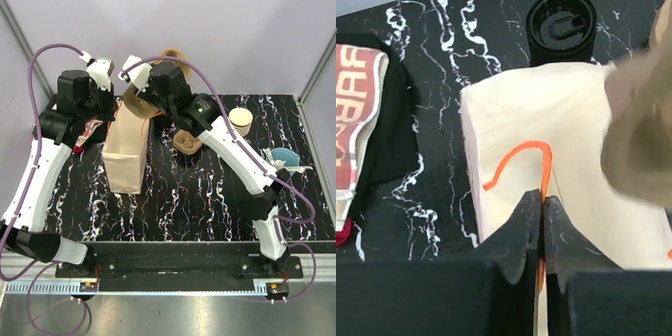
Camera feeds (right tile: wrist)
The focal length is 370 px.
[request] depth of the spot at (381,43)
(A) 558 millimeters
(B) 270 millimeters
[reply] (A) 558 millimeters
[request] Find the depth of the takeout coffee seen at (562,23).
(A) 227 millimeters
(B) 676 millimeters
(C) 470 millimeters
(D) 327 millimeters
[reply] (C) 470 millimeters
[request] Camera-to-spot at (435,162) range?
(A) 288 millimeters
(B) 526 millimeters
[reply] (B) 526 millimeters
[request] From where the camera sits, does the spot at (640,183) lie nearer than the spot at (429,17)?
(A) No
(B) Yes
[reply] (B) Yes
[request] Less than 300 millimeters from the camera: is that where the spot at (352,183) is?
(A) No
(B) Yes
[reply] (A) No
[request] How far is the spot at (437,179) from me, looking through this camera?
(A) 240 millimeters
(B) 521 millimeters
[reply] (B) 521 millimeters
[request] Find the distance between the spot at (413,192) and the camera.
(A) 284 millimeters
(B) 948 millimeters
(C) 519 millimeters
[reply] (C) 519 millimeters
